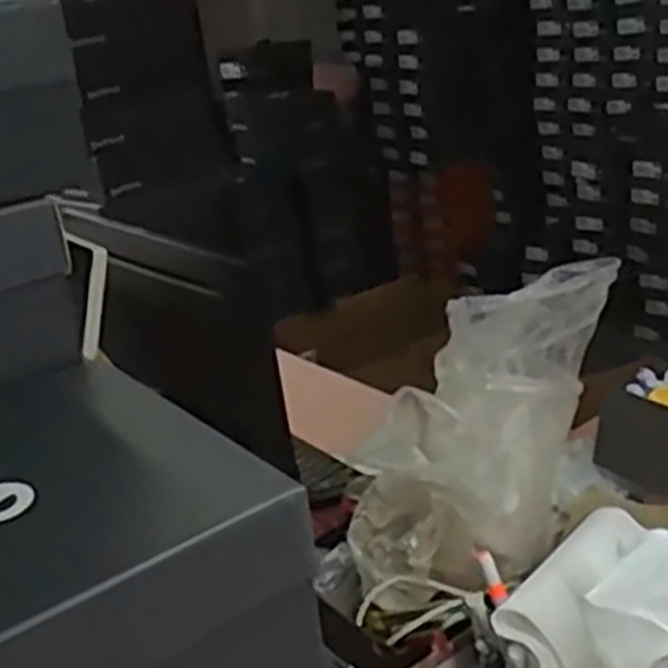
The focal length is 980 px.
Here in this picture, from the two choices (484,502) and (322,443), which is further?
(322,443)

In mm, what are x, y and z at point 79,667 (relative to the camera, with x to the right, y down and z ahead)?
(-109, 143, 423)

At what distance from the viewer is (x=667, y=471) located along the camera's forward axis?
104.8cm

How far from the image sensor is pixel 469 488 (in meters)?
0.879

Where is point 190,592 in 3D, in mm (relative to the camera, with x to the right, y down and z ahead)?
(-66, 119, 453)

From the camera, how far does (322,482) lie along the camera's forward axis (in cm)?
131.6

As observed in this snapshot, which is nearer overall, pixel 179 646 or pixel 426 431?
pixel 179 646

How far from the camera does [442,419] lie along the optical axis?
3.192 ft

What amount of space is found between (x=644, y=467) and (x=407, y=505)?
27.7cm

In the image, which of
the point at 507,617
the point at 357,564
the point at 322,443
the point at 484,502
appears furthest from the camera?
the point at 322,443

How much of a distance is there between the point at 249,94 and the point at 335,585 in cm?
205.7

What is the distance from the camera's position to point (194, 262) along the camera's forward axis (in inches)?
52.99

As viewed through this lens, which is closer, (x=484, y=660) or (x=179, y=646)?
(x=179, y=646)

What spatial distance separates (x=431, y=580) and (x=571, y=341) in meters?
0.287

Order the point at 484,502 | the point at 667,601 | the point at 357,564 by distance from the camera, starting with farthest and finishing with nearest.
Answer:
the point at 357,564 > the point at 484,502 > the point at 667,601

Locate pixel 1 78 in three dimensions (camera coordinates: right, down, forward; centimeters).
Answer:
(-18.1, -14.0, 53.7)

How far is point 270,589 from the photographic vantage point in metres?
0.478

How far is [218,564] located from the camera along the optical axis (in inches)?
18.09

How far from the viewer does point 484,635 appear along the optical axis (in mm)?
847

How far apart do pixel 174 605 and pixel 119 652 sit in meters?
0.031

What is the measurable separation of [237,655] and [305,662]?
5.3 cm

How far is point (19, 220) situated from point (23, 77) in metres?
0.100

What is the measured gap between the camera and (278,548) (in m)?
0.478
